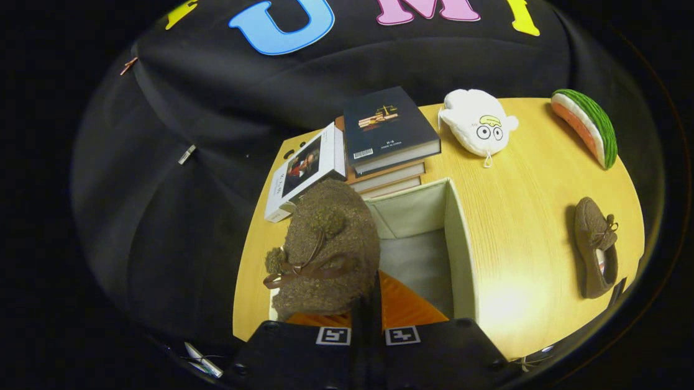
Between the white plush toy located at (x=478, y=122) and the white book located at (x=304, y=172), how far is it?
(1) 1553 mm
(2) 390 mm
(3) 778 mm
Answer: 2
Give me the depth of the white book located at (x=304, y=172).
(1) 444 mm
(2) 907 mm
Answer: 1
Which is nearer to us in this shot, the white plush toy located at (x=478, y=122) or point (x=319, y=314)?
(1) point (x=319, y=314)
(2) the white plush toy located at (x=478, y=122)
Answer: 1
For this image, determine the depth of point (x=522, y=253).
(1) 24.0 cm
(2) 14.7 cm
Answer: 1
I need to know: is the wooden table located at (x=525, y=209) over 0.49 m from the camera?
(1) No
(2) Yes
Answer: 1
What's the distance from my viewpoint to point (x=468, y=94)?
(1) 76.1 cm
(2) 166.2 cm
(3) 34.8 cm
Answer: 3
